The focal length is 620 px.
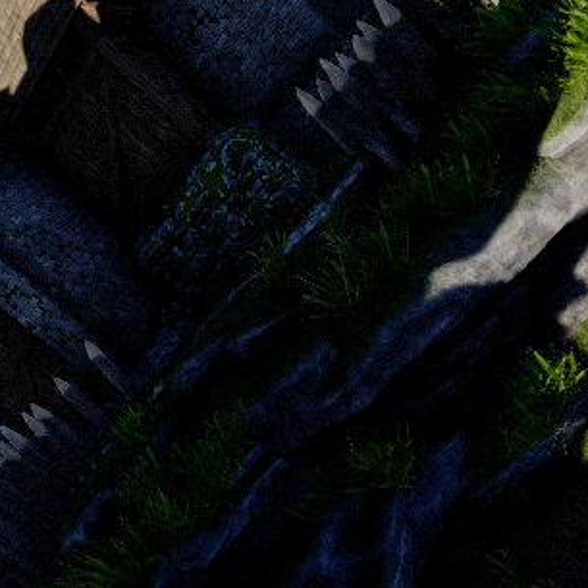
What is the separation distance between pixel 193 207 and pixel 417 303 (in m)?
7.22

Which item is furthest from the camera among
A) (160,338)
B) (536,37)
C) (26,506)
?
(160,338)

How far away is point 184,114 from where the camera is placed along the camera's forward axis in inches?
549

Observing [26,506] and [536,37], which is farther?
[536,37]

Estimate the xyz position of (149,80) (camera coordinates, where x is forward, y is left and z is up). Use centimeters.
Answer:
(1385, 319, 442)

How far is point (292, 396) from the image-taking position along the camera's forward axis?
8.32 metres

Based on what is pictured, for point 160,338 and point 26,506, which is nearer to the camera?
point 26,506

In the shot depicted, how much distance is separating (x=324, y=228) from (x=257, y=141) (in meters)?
4.33

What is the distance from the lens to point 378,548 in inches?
277

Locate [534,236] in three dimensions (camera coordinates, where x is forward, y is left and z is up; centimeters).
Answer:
(825, -274, 57)

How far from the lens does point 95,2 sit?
12.8 metres

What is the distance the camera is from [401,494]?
7624 mm

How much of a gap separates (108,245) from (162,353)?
11.3 ft

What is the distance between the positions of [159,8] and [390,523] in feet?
45.1

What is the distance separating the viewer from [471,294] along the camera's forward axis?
26.5 ft

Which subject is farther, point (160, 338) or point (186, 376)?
point (160, 338)

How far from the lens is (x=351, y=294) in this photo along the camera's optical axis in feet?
28.9

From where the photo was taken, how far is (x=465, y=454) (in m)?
8.41

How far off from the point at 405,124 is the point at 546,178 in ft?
8.70

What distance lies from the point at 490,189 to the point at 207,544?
5494 millimetres

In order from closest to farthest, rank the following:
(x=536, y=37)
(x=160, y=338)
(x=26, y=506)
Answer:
1. (x=26, y=506)
2. (x=536, y=37)
3. (x=160, y=338)

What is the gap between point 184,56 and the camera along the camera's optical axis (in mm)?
16483

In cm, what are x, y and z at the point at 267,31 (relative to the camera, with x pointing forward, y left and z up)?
(1620, 85, 600)
